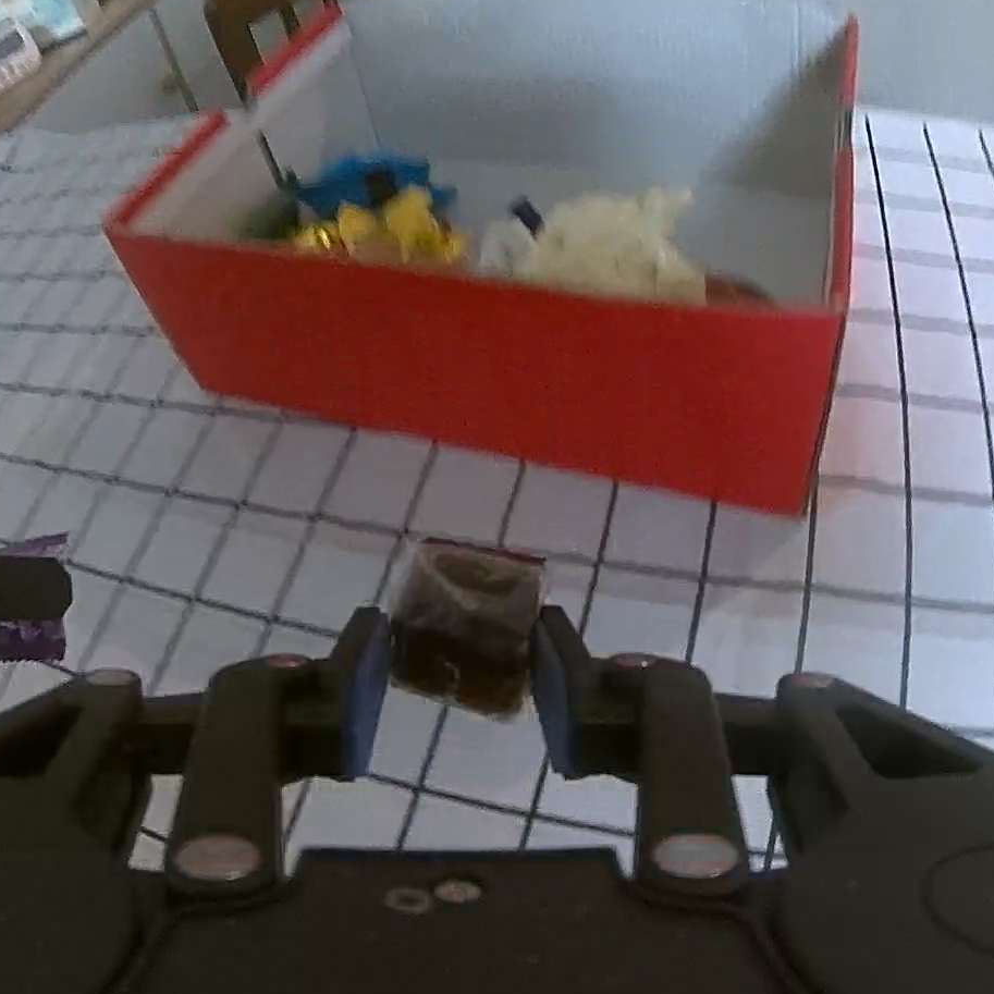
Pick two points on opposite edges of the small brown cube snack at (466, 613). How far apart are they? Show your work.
Actual size ≈ 2.8 cm
Endpoints: (452, 701), (478, 547)
Size in pixels = sqrt((478 - 452)^2 + (701 - 547)^2) = 156 px
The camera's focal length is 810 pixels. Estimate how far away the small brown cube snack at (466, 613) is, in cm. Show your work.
Distance from the camera = focal length * actual size / size in pixels = 810 * 2.8 / 156 = 14.5 cm
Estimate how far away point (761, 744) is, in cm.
8.5
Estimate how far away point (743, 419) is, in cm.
24.3
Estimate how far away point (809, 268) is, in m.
0.359
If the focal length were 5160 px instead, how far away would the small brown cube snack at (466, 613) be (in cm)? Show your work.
Distance from the camera = focal length * actual size / size in pixels = 5160 * 2.8 / 156 = 92.6 cm
